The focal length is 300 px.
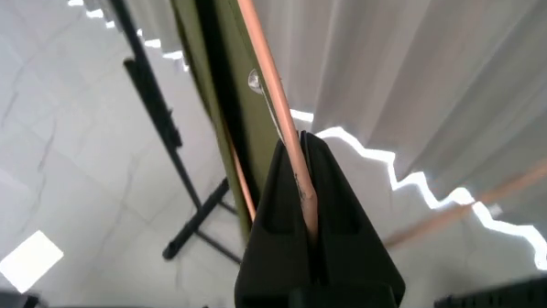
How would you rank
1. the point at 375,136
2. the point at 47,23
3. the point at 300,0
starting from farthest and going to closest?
the point at 47,23, the point at 375,136, the point at 300,0

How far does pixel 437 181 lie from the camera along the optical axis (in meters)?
1.185

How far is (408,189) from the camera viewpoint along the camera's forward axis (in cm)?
122.7

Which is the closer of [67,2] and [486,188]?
[486,188]

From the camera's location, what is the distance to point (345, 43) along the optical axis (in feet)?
3.331

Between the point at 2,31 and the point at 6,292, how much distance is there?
1635mm

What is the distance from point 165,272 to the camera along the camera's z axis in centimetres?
105.9

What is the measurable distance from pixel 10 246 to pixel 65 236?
0.653ft

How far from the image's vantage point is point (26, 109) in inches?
57.89

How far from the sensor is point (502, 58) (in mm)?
746

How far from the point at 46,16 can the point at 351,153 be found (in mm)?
2072

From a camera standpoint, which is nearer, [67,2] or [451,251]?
[451,251]

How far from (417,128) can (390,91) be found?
175mm

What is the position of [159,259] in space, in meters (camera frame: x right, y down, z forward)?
(-0.415, 0.386, 1.082)

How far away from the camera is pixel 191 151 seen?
1327mm

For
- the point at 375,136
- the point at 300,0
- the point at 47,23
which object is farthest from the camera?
the point at 47,23

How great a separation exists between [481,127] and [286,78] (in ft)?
2.504

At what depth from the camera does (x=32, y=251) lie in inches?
43.21

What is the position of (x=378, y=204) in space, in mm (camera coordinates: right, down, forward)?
(427, 205, 1195)

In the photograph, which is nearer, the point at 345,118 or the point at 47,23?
the point at 345,118

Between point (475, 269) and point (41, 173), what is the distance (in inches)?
70.62

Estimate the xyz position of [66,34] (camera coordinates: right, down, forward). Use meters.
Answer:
(-1.259, -0.728, 1.764)

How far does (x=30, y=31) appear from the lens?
5.834ft
